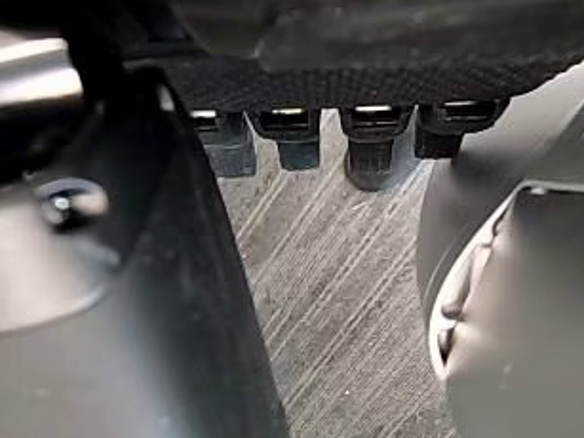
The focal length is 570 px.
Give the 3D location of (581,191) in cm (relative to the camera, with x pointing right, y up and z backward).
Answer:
(5.3, 0.5, -10.3)

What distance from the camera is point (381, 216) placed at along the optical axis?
61.7cm

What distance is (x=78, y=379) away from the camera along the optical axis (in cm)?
4.4

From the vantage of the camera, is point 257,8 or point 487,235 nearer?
point 257,8

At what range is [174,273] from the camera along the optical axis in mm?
50

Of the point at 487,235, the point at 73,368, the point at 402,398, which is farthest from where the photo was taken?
the point at 402,398

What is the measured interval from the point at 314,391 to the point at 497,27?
0.65m

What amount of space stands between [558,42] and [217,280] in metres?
0.04

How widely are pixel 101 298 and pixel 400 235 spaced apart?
58.7 centimetres

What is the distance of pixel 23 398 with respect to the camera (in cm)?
4.3

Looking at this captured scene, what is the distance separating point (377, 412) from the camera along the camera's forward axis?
65.6 cm

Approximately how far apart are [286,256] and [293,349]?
112mm

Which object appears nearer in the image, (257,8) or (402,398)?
(257,8)

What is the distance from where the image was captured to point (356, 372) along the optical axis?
0.65 meters

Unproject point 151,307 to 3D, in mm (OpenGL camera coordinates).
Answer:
(-11, -7, -47)

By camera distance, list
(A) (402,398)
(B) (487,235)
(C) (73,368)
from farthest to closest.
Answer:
(A) (402,398), (B) (487,235), (C) (73,368)

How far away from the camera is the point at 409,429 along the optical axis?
652 millimetres

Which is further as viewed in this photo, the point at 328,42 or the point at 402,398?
the point at 402,398

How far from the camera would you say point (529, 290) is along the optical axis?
0.301 ft

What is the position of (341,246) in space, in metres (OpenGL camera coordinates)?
(0.054, -0.031, -0.630)

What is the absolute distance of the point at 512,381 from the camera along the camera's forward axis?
91 mm

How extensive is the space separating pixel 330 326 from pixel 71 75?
0.62m
